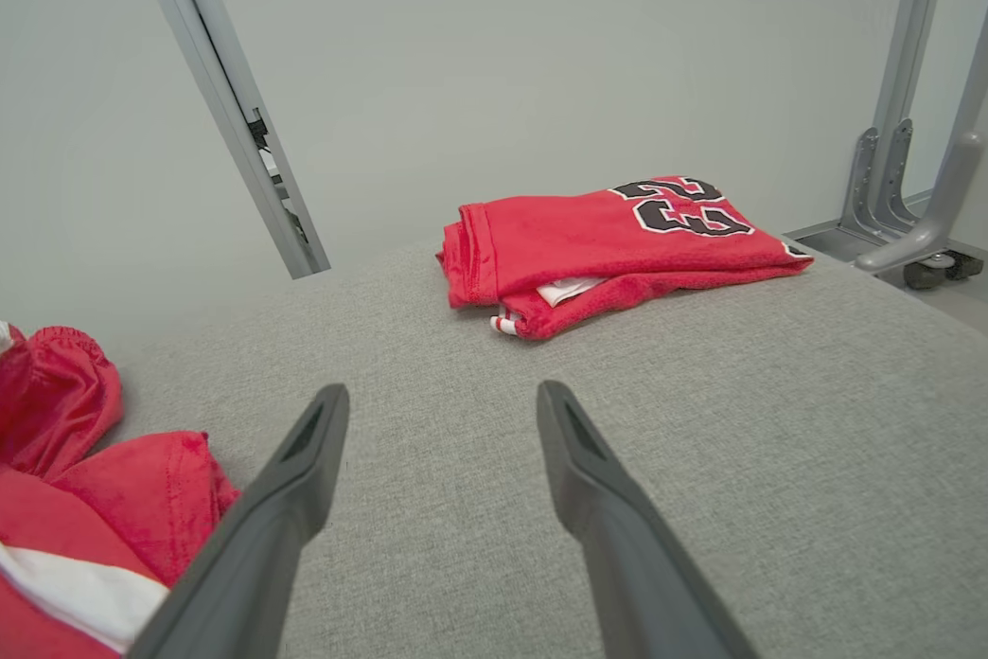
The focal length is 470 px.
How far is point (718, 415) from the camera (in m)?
0.210
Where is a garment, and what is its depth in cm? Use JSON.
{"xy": [22, 489], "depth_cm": 20.7}
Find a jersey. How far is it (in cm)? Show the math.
Position in the image: (608, 238)
Endpoints: (448, 281), (763, 231)
Span in the image = √((763 − 448)² + (281 − 231)²) = 319 px
Actual span ≈ 21.6 cm
Distance from the camera = focal length × actual span ÷ span in the image = 470 × 21.6 ÷ 319 = 31.8 cm
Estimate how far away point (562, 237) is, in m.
0.325
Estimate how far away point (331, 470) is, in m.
0.091
